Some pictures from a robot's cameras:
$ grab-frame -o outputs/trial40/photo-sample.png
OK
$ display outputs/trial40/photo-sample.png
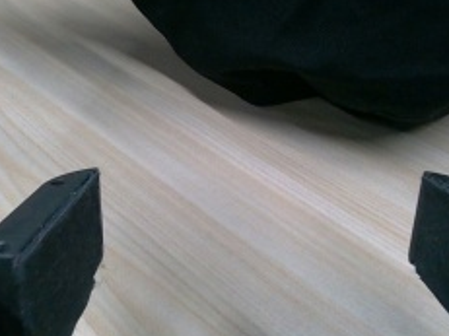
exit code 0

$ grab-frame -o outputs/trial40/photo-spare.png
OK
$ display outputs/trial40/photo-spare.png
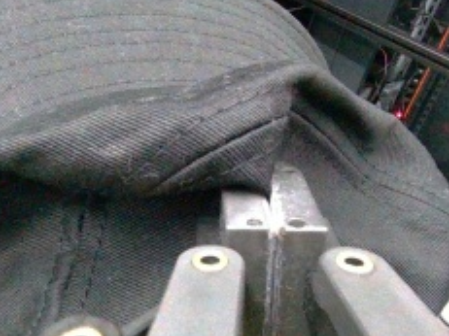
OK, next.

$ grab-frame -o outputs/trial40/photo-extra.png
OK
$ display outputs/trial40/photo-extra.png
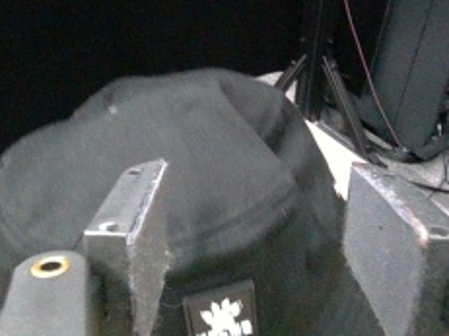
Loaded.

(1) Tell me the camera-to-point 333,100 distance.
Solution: 164.6 cm
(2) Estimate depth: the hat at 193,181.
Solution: 17.4 cm
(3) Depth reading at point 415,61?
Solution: 132.0 cm
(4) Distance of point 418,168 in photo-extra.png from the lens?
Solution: 151.6 cm
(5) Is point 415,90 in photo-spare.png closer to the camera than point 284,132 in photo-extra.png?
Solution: No
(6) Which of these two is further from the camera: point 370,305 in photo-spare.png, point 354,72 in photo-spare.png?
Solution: Point 354,72 in photo-spare.png
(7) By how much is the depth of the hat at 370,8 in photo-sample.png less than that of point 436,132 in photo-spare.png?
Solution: 152.8 cm
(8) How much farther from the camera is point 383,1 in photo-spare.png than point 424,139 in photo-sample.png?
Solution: 103.6 cm
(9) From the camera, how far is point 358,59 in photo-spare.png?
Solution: 135.2 cm
